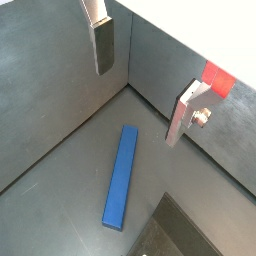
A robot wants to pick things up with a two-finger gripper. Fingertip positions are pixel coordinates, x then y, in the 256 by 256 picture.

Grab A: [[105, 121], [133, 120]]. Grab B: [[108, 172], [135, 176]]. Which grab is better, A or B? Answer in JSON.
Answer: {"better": "B", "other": "misses"}

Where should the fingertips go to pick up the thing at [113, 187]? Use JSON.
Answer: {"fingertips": [[108, 169], [136, 177]]}

